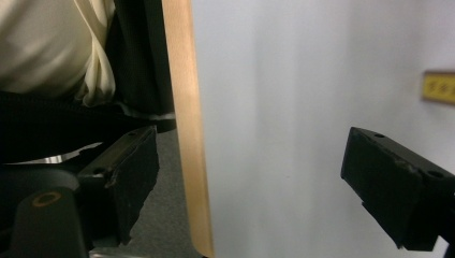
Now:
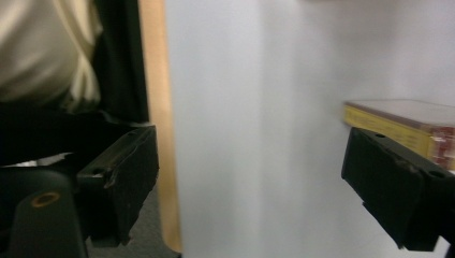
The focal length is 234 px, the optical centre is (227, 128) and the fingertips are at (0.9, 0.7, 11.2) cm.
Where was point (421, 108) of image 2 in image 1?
out of view
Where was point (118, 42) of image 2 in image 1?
[133, 21]
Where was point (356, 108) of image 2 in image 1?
[445, 75]
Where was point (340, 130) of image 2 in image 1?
[417, 110]
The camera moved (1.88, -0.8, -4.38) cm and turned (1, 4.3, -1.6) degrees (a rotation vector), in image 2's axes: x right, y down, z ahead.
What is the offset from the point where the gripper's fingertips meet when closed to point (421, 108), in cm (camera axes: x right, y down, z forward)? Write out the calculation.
Match in image 1: out of view, so can't triangulate
Depth by eye: about 18.1 cm
Right of the camera: about 15.2 cm
Down from the camera: about -1.6 cm
From the fingertips = (right, down, depth) - fingertips = (15.2, -1.6, 18.1) - (0.9, 0.7, 11.2) = (14.3, -2.3, 6.9) cm
Between the fingers? no
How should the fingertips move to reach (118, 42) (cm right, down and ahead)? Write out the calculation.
Match in image 1: (133, 21)
Lens distortion: small
Without the rotation = (133, 21) rotated by (-1, -4.3, 1.6) degrees = (116, 20)
Disparity in y = 20 - 42 = -22 px
Pixels from centre = 20 - 128 = -108 px
Depth = (focal length * move down - pixels from centre * move ahead) / disparity = (234 * (-0.8) - (-108) * (-4.38)) / (-22) = (-187.2 - 473.04) / (-22) = -660.24 / (-22) = 30.0 cm
Right of the camera = (x - centre x) * depth / focal length = (118 - 227) * 30.0 / 234 = -14.0 cm
Down from the camera = (y - centre y) * depth / focal length = (42 - 128) * 30.0 / 234 = -11.0 cm
From the fingertips = (right, down, depth) - fingertips = (-14.0, -11.0, 30.0) - (0.9, 0.7, 11.2) = (-14.9, -11.7, 18.8) cm
Between the fingers? no
